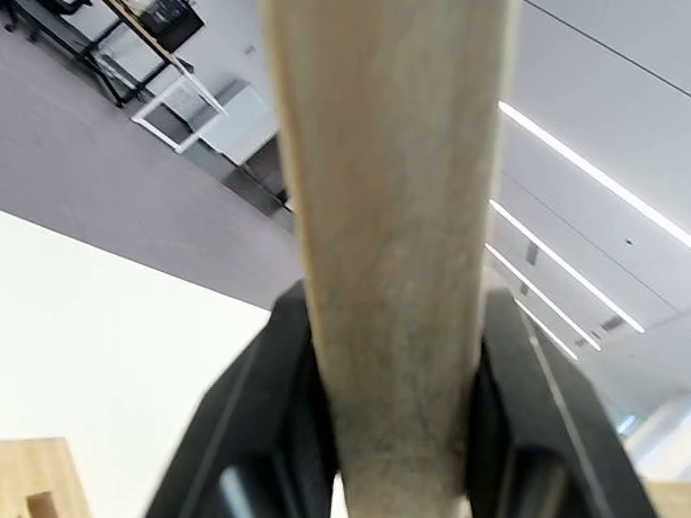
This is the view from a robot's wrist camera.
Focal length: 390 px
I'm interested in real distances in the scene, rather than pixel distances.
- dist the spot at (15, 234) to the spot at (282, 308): 48.3 cm
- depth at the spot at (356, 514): 7.5 cm
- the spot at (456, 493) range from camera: 7.0 cm
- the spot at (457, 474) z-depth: 6.8 cm
